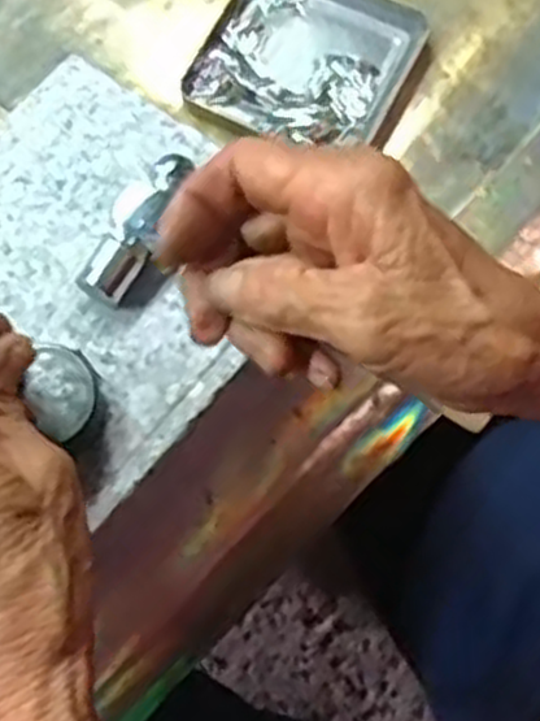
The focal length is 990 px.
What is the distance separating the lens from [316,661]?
91.3 cm

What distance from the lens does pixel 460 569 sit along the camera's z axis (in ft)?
1.53

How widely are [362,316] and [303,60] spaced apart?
0.27 meters

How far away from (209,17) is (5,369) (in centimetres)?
27.8

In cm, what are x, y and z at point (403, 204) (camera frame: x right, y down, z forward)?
(3.6, -4.3, 27.1)

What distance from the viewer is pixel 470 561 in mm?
464

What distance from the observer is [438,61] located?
494 mm

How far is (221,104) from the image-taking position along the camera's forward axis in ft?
1.58

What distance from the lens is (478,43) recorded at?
0.50m

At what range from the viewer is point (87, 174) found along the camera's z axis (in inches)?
15.03

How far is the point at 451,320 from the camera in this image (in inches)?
10.43

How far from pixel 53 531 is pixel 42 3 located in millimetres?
339

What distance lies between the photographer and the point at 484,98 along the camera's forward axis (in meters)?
0.48

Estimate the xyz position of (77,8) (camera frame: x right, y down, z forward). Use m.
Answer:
(-0.100, -0.181, 0.505)

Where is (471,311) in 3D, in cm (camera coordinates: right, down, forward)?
(5.4, -1.3, 26.6)
